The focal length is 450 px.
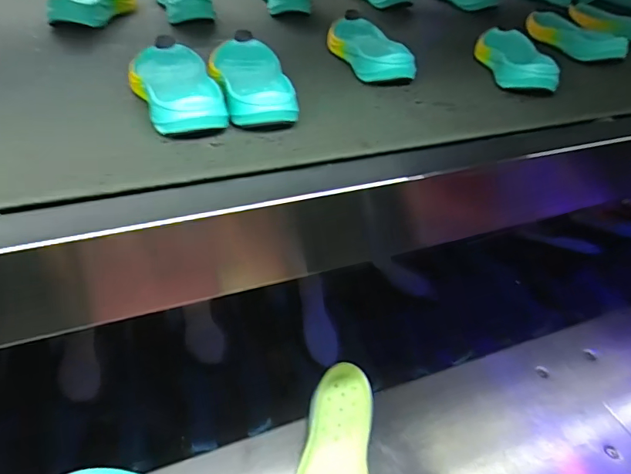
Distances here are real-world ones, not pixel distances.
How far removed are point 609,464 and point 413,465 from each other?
0.29 m

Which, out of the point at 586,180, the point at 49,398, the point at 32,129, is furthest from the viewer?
the point at 586,180

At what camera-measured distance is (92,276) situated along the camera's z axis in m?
0.71

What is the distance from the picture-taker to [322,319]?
82.0cm

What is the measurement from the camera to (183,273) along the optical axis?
2.470ft

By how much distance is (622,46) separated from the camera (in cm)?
69.2

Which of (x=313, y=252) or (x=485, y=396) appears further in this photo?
(x=313, y=252)

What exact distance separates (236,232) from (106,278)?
216mm

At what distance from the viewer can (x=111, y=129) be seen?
44.7cm

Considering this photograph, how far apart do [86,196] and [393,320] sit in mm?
641

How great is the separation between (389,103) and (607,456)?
1.967ft

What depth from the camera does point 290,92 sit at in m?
0.47

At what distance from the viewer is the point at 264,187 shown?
581 millimetres

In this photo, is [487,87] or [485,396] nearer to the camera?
[487,87]

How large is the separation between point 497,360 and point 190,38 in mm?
724

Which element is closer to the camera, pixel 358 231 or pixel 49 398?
pixel 49 398

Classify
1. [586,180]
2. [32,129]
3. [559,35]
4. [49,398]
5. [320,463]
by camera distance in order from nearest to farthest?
[32,129] → [320,463] → [49,398] → [559,35] → [586,180]

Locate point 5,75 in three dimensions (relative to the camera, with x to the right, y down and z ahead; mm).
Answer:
(-359, -187, 526)

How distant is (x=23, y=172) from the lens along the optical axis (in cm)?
38.3

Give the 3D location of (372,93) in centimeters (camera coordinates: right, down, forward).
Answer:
(7.1, -18.1, 57.2)

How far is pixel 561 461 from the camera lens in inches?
25.66

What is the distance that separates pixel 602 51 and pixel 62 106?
76.5cm

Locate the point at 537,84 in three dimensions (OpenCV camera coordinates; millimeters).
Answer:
(287, -197, 588)
